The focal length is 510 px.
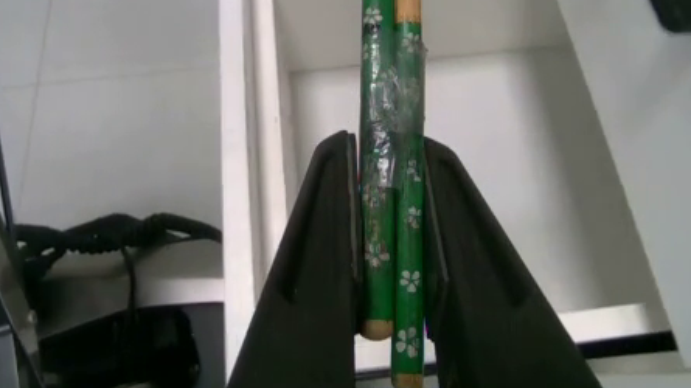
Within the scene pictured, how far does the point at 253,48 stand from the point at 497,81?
0.291 m

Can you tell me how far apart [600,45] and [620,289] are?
280 mm

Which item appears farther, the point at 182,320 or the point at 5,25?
the point at 5,25

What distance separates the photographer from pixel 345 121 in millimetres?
534

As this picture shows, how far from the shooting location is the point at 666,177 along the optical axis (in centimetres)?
26.2

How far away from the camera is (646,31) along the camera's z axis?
26.0cm

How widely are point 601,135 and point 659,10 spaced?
1.123ft

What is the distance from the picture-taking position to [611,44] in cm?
29.3

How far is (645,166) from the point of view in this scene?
27.9cm

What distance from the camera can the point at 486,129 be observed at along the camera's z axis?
1.797ft

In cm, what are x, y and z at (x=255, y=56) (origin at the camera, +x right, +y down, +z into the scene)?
(-7.4, -11.3, 41.0)

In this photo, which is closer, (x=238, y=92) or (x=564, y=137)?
(x=238, y=92)

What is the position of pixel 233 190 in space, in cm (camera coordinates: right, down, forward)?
(-7.3, -0.3, 33.0)

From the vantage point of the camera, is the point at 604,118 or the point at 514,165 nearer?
the point at 604,118

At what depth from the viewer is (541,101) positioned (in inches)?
22.03

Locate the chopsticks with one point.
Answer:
[384, 120]

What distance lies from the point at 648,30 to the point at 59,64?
44.56 inches

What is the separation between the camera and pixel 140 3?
3.635ft
